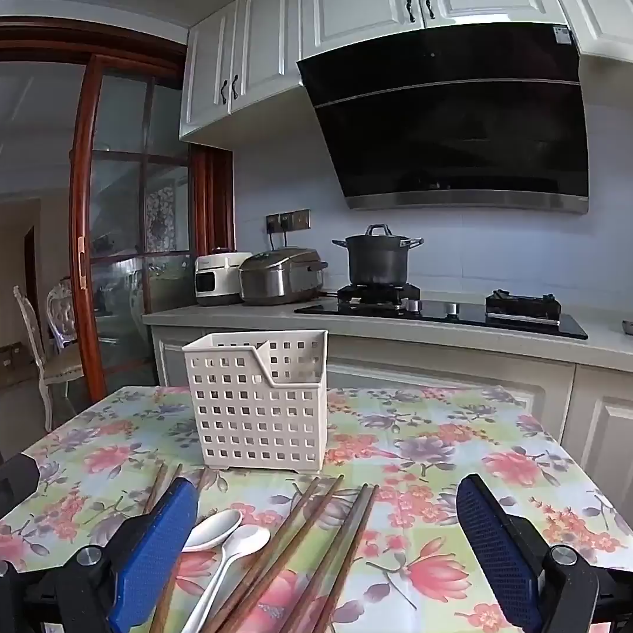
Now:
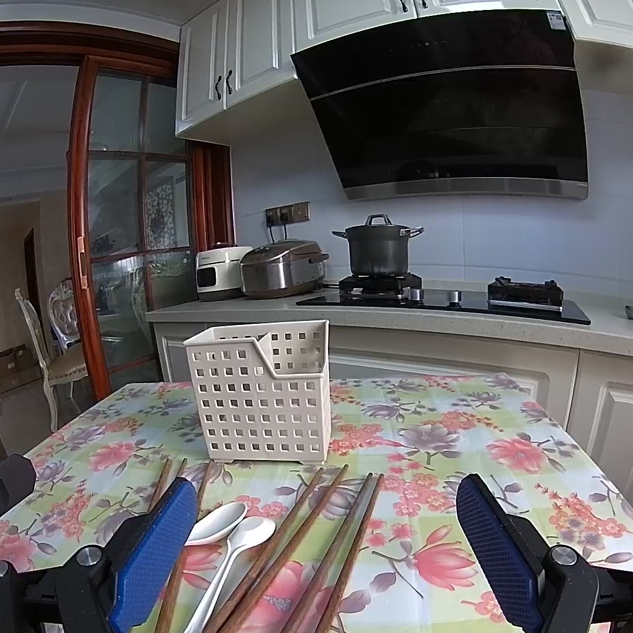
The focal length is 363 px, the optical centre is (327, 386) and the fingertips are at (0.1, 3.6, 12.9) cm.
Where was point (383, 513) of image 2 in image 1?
[377, 523]
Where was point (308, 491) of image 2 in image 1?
[303, 501]
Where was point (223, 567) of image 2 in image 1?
[218, 574]
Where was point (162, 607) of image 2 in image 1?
[155, 613]
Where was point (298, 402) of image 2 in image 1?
[295, 411]
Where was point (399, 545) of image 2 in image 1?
[393, 556]
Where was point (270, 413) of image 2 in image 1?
[266, 422]
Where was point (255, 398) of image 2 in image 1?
[252, 406]
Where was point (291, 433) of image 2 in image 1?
[287, 442]
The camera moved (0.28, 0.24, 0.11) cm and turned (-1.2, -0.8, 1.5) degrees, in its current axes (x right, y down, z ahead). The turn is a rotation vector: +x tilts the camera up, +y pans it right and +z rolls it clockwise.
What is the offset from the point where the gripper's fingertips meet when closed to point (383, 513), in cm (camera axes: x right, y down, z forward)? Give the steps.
In image 1: (377, 523)
Lens distortion: small
Without the rotation = (377, 523) rotated by (1.2, 0.8, -1.5) degrees = (385, 513)
Shift in x = 385 - 383 = 2 px, too small to triangulate
Depth by eye ≈ 31.8 cm
Right of the camera ≈ 5.2 cm
Down from the camera ≈ 11.6 cm
Offset = (right, down, depth) - fingertips = (5.2, 11.6, 31.8) - (0.1, 3.6, 12.9) = (5.1, 8.0, 18.9) cm
Between the fingers? no
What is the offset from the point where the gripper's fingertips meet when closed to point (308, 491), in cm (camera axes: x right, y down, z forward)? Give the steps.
In image 1: (303, 501)
Lens distortion: small
Without the rotation = (303, 501) rotated by (1.2, 0.8, -1.5) degrees = (311, 493)
Shift in x = 311 - 308 = 3 px, too small to triangulate
Depth by eye ≈ 35.2 cm
Right of the camera ≈ -1.8 cm
Down from the camera ≈ 10.5 cm
Offset = (right, down, depth) - fingertips = (-1.8, 10.5, 35.2) - (0.1, 3.6, 12.9) = (-1.9, 6.9, 22.3) cm
Between the fingers? no
